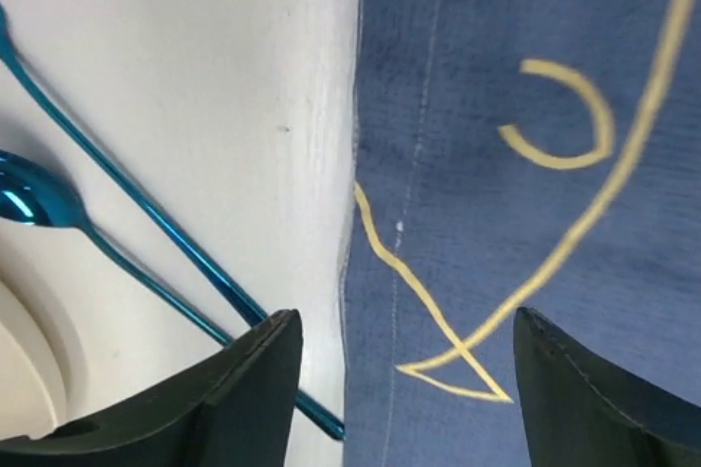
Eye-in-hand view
Taking x to grow rightward, would the offset dx = x_centre - x_object for the shiny blue spoon at column 0, row 182 be positive or negative?
=> positive
Trimming one side off the image so that the shiny blue spoon at column 0, row 182 stays in, which side goes, the left or right?
=> right
Someone sees this photo reflected in a mirror. Which half, right or left, should they look at to find the part of the blue fish-print placemat at column 607, row 87?
=> left
